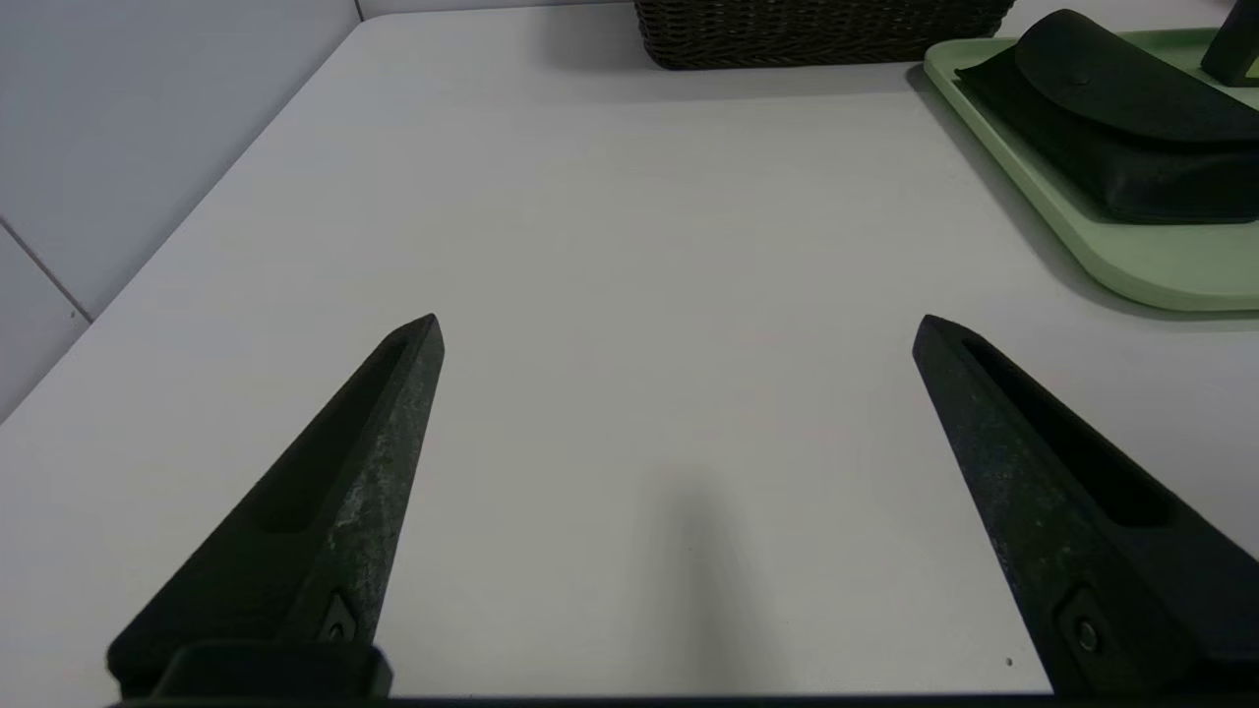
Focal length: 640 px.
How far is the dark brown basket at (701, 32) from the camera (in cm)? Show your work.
Physical span ≈ 23.0 cm
Edge pixels: (641, 34), (991, 34)
Span in the image = 991 - 641 = 350 px
Depth = focal length · physical span / span in the image = 640 · 23.0 / 350 = 42.1 cm
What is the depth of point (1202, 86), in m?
0.294
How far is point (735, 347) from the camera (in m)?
0.248
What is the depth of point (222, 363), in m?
0.259
